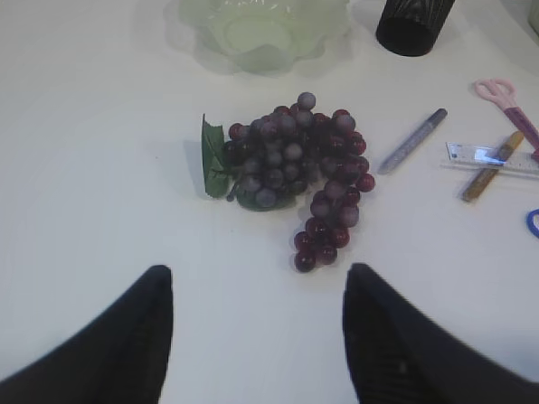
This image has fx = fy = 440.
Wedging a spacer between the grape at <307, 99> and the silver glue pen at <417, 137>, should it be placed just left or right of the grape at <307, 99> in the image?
right
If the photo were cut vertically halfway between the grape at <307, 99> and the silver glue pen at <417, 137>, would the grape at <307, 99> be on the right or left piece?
left
